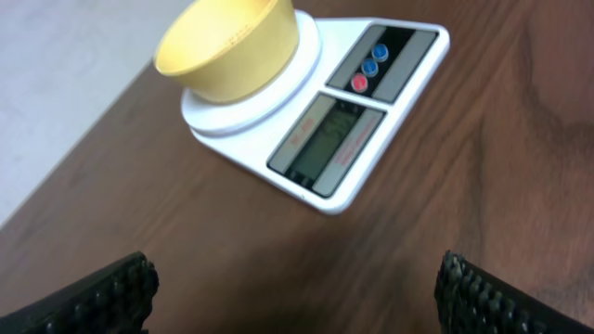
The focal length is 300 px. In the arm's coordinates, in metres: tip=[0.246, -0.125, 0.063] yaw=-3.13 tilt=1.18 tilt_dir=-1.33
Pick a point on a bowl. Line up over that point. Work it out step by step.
Bowl: pixel (227, 48)
Where the gripper would land: (367, 317)
Error right in the picture ≈ -0.040 m
Error up in the picture ≈ 0.140 m
Picture right, in the arm's axes = (cos(yaw), sin(yaw)) = (cos(-3.13), sin(-3.13)) = (-1.000, -0.012)
Picture up, in the arm's axes = (-sin(yaw), cos(yaw)) = (0.012, -1.000)
Move = error right * picture right + error up * picture up = -0.040 * (-1.000, -0.012) + 0.140 * (0.012, -1.000) = (0.042, -0.140) m
Target = tip + move = (0.246, -0.125) + (0.042, -0.140) = (0.288, -0.265) m
Distance to move = sqrt(0.042^2 + (-0.140)^2) = 0.146 m
Already lined up (within 0.02 m)? 0.146 >= 0.02, so no
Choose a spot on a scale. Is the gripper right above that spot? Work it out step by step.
Scale: pixel (327, 139)
Where the gripper would land: (367, 317)
Error right in the picture ≈ -0.006 m
Error up in the picture ≈ 0.103 m
Picture right, in the arm's axes = (cos(yaw), sin(yaw)) = (cos(-3.13), sin(-3.13)) = (-1.000, -0.012)
Picture up, in the arm's axes = (-sin(yaw), cos(yaw)) = (0.012, -1.000)
Move = error right * picture right + error up * picture up = -0.006 * (-1.000, -0.012) + 0.103 * (0.012, -1.000) = (0.007, -0.103) m
Target = tip + move = (0.246, -0.125) + (0.007, -0.103) = (0.253, -0.228) m
Distance to move = sqrt(0.007^2 + (-0.103)^2) = 0.103 m
Lined up (within 0.02 m)? 0.103 >= 0.02, so no
